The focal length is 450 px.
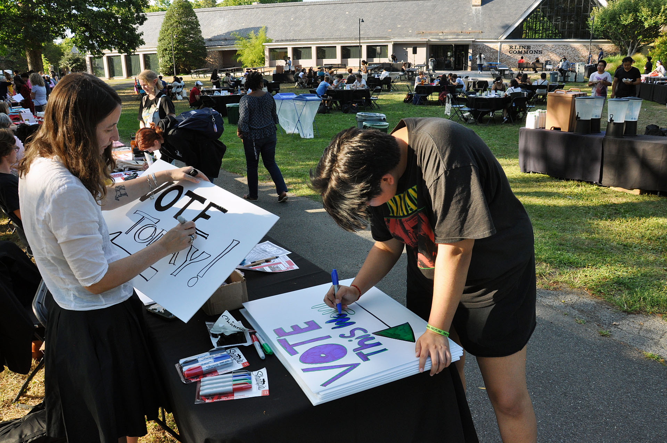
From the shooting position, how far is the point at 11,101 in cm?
1344

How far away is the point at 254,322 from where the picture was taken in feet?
5.44

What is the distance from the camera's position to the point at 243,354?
1495 mm

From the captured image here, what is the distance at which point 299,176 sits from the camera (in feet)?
26.2

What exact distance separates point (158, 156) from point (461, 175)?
4158mm

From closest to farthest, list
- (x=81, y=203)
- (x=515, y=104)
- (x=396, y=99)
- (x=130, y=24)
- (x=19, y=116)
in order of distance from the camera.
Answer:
(x=81, y=203) < (x=19, y=116) < (x=515, y=104) < (x=396, y=99) < (x=130, y=24)

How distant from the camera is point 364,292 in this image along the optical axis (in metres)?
1.77

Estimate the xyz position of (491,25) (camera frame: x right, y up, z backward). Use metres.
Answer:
(15.42, 19.13, -44.34)

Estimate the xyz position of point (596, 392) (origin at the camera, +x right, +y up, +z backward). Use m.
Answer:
(1.49, -0.97, -2.57)

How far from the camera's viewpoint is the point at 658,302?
353cm

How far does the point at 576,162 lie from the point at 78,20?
26.1 meters

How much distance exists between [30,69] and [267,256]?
1135 inches

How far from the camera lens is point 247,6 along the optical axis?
174 ft

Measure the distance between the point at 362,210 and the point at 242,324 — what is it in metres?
0.67

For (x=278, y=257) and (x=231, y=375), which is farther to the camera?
(x=278, y=257)

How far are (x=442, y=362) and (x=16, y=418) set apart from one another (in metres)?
2.39

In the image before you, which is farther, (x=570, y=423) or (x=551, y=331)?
(x=551, y=331)

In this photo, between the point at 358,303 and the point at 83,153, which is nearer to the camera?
the point at 83,153

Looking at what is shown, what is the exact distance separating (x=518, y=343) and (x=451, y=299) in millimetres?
347

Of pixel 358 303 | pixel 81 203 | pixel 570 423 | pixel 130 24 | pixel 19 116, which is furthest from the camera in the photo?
pixel 130 24

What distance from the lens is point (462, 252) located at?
52.4 inches

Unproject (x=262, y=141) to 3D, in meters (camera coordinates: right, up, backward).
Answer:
(-1.01, 1.12, -6.40)

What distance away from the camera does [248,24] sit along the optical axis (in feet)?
169
